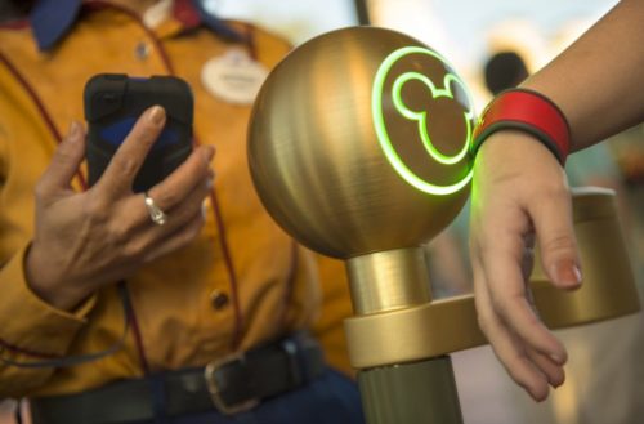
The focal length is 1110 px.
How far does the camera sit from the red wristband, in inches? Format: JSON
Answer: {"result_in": 25.6}
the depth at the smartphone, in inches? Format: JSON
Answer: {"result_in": 34.1}
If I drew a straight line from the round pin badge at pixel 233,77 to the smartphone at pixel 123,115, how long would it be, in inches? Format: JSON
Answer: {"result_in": 12.2}
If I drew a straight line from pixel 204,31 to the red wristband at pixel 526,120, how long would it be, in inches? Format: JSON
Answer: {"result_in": 24.8}
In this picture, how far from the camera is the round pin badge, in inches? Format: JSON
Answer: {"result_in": 45.9}
